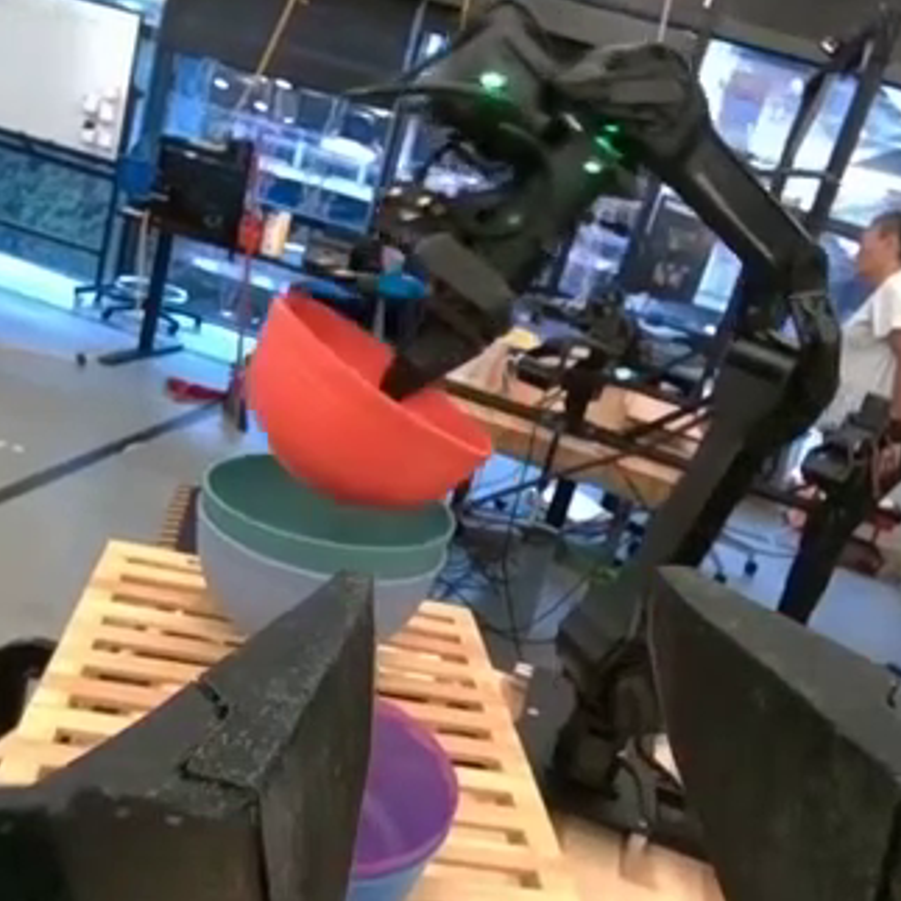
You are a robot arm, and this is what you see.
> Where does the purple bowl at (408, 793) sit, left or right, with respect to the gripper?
Left
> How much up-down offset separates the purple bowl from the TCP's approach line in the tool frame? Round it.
Down by 8 inches
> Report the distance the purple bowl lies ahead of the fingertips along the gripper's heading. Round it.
Around 8 inches
